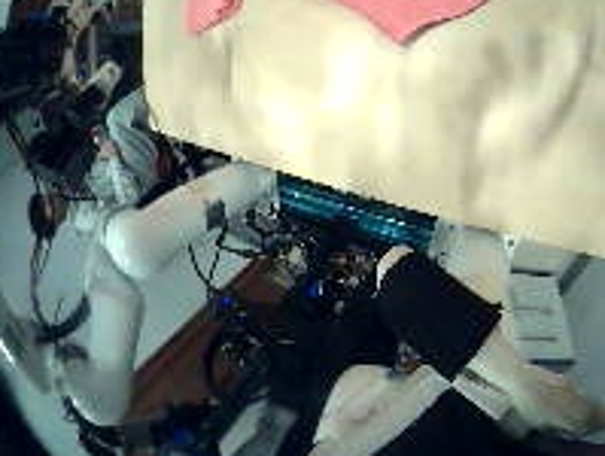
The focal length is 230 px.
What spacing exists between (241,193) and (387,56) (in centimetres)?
34.5

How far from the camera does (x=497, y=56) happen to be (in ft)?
0.423

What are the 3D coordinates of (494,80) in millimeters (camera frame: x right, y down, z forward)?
(192, -144, 146)

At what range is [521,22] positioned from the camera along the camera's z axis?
92mm

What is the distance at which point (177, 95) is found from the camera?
1.541 ft

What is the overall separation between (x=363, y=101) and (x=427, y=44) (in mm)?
105

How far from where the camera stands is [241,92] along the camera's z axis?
35.3cm

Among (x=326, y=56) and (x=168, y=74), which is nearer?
(x=326, y=56)

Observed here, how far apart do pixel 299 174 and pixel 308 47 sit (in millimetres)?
198

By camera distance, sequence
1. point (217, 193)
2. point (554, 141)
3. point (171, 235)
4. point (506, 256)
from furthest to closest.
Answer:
1. point (217, 193)
2. point (171, 235)
3. point (506, 256)
4. point (554, 141)

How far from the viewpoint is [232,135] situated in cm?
42.2

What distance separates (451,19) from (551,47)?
0.377 feet

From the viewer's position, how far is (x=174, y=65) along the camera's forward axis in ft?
1.393

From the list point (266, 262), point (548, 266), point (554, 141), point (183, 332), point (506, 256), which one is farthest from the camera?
point (266, 262)

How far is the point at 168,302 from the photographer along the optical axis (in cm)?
157.3

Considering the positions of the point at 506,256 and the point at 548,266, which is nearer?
the point at 506,256

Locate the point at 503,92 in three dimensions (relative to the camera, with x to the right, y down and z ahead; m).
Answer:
(0.203, -0.132, 0.147)

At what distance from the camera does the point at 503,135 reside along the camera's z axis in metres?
0.171

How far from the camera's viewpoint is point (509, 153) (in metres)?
0.177

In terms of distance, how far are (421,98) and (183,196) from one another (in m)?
0.382

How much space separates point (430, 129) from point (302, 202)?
0.304 metres

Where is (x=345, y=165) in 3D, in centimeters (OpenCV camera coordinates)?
(5.9, -8.8, 31.6)

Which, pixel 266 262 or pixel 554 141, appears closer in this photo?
pixel 554 141
